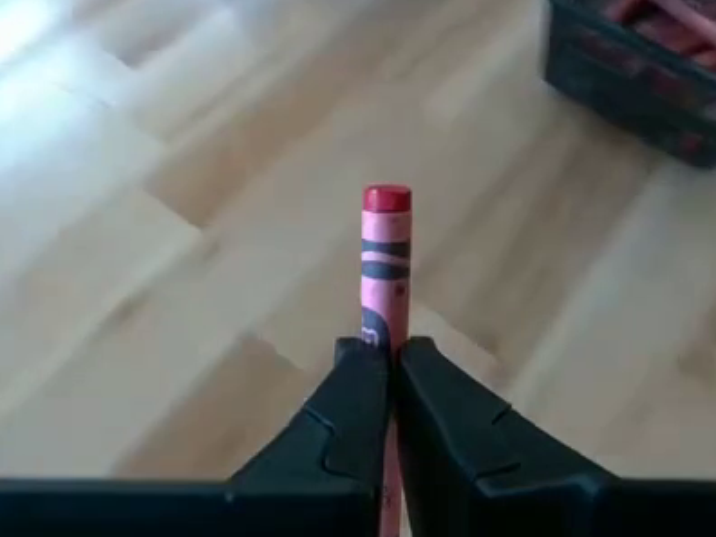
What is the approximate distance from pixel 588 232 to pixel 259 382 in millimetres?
148

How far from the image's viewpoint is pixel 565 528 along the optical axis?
0.043 m

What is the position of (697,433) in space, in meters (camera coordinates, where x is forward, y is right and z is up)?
(0.209, 0.119, -0.058)

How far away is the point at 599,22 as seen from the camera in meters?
0.233

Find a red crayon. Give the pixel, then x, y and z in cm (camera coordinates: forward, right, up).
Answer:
(384, 270), at (9.8, 0.4, 0.0)

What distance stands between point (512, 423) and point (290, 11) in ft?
0.929

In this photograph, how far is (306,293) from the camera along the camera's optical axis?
0.227 meters

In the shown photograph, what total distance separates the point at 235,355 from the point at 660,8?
0.274 metres

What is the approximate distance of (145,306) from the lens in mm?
222

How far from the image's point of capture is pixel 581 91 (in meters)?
0.271

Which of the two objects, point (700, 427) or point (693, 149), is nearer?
point (700, 427)

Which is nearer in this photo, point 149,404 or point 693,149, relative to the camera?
point 149,404

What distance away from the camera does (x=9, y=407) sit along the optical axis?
0.201m

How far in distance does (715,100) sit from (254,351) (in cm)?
19.9

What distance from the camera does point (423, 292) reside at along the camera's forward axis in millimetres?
230

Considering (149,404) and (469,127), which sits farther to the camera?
(469,127)

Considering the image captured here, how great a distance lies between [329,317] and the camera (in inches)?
8.79

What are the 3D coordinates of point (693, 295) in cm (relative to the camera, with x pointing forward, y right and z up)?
(23.5, 13.3, -1.1)
